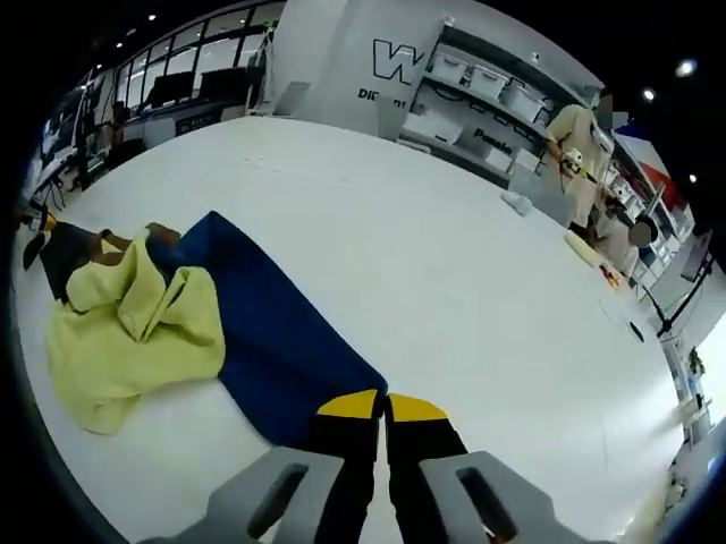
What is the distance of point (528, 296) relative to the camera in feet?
1.086

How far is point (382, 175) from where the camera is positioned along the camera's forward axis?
50.5 centimetres

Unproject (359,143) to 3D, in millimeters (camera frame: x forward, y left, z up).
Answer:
(696, 59, 467)

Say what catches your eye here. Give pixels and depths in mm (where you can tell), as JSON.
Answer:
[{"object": "person", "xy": [574, 142]}, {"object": "blue sleeve", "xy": [272, 329], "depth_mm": 159}, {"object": "black sleeve", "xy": [74, 255]}]

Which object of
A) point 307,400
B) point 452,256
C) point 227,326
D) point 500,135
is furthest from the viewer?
point 500,135

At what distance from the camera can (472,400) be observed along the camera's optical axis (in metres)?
0.184

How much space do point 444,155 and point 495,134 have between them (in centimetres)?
71.5

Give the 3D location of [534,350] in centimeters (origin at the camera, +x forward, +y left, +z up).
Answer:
(24.9, -20.2, -8.6)

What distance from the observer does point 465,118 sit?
1929mm

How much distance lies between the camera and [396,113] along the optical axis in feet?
4.550

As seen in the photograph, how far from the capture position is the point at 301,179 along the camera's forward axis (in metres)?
0.388

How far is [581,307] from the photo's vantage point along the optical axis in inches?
14.80

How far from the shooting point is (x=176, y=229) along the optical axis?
22.2 cm

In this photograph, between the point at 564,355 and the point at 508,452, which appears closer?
the point at 508,452

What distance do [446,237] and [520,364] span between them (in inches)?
9.07

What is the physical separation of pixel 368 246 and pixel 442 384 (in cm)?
18.6

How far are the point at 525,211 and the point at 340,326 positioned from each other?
29.68 inches

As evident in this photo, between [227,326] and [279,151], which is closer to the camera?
[227,326]
